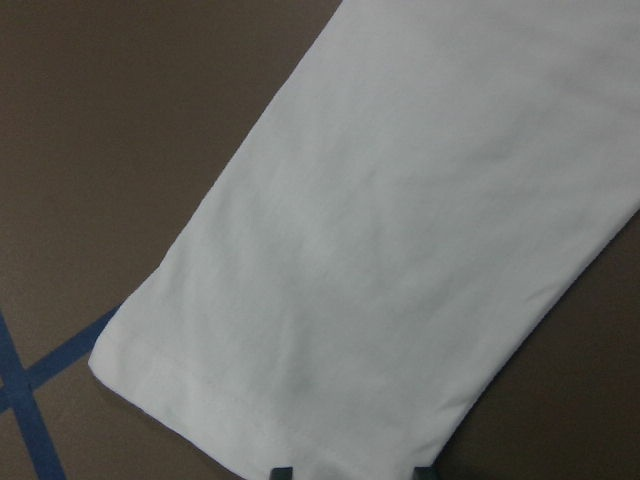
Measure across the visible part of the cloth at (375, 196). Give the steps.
True size ≈ 14.4 cm
Opposite edges: (262, 114), (541, 317)
Size in pixels = √((541 - 262)² + (317 - 114)²) = 345 px
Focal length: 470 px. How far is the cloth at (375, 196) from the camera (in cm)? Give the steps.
Distance from the camera = focal length · true size / size in pixels = 470 · 14.4 / 345 = 19.6 cm
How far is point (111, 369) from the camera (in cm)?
18.4
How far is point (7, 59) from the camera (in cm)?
25.1
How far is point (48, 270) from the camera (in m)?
0.204
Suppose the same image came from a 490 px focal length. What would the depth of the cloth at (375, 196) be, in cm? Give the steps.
Distance from the camera = focal length · true size / size in pixels = 490 · 14.4 / 345 = 20.5 cm
